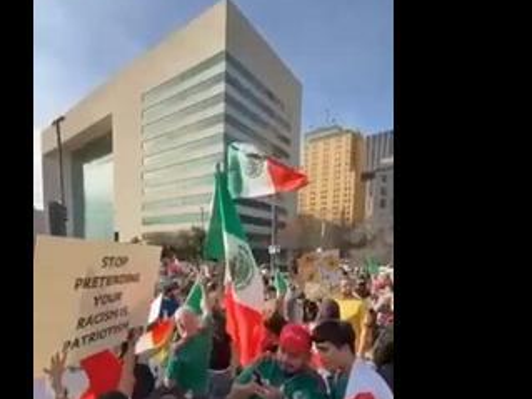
Width across the beige cardboard near (82, 299), please.
A) 1.11 meters
B) 0.77 meters
B
depth from camera for the beige cardboard near (82, 299)
A) 3.94 meters
B) 2.50 meters
C) 1.59 meters
A
